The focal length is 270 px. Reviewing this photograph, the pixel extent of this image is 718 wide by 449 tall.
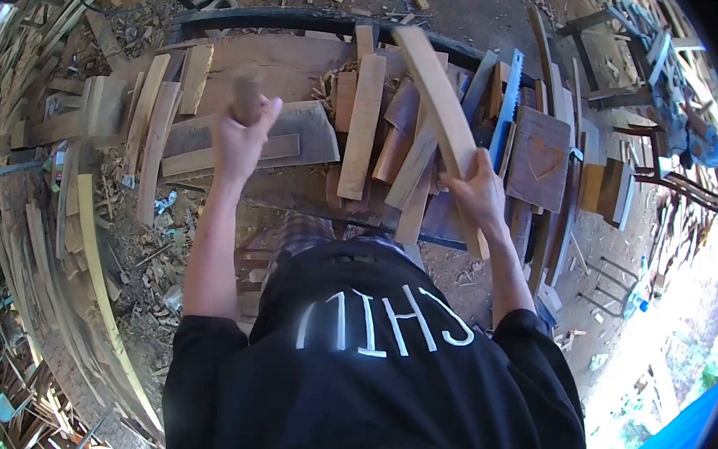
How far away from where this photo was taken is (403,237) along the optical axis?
0.545 m

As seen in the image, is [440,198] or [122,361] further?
[122,361]

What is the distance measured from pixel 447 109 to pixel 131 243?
6.059 ft

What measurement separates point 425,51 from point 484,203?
0.258 m

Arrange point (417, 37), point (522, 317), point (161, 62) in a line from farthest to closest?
point (161, 62) → point (417, 37) → point (522, 317)

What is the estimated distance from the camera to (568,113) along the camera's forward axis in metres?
0.539

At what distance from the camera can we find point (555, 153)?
1.665 feet

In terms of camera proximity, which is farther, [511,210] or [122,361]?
[122,361]

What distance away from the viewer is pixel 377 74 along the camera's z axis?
503 mm

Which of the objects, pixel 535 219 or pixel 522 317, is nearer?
pixel 522 317

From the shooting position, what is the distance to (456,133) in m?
0.385

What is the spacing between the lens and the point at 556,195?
517 mm

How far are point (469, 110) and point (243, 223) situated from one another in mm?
1127

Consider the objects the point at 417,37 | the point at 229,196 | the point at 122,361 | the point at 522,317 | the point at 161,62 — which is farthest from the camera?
the point at 122,361

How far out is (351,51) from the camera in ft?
1.709

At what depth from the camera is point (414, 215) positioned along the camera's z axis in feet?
1.738

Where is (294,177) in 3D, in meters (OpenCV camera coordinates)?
(-0.150, -0.113, 0.616)

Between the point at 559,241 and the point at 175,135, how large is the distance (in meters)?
0.965

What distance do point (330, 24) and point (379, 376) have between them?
711 mm

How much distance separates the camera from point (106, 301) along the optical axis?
4.136 feet

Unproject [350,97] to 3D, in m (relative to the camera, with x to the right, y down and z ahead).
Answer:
(-0.015, -0.269, 0.522)

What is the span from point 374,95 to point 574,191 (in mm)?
604

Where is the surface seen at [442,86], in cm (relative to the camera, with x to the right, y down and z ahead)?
(13.5, -21.9, 37.1)
